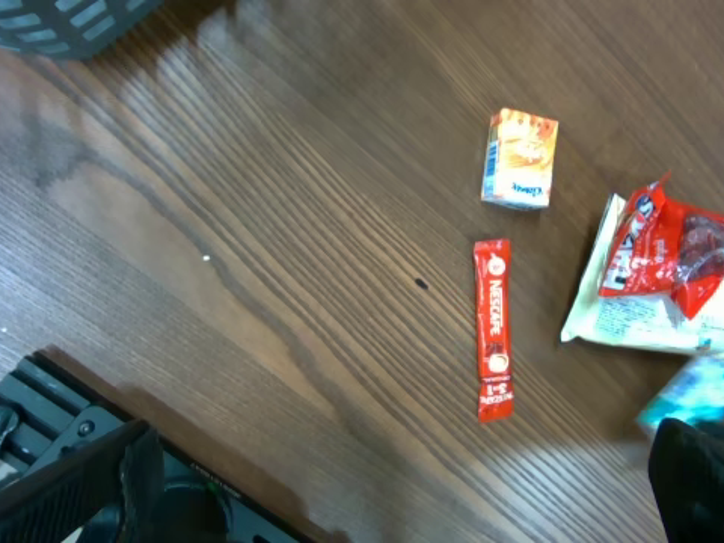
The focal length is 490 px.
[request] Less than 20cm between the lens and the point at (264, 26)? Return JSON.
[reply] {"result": false}
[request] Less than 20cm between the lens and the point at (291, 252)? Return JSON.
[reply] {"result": false}
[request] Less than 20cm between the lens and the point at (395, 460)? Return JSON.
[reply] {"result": false}
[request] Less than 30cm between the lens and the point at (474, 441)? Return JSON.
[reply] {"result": false}
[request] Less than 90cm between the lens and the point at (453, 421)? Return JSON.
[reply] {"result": true}
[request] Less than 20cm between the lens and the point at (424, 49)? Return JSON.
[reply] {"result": false}
